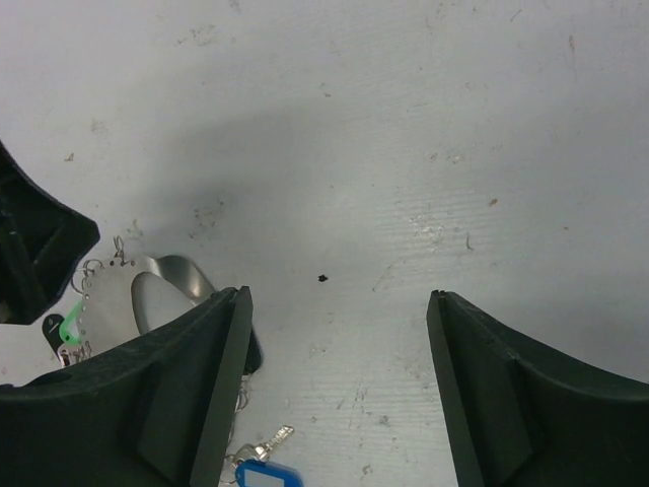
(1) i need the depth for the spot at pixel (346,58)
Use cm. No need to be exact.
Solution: Close to 30 cm.
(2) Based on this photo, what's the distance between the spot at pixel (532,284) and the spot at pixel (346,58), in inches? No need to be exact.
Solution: Around 7 in.
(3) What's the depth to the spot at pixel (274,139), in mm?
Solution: 316 mm from the camera.
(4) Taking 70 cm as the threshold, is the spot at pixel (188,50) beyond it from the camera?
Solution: No
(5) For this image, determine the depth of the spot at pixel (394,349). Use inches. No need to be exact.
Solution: Maybe 11 in.
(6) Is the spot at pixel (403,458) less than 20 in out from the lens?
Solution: Yes
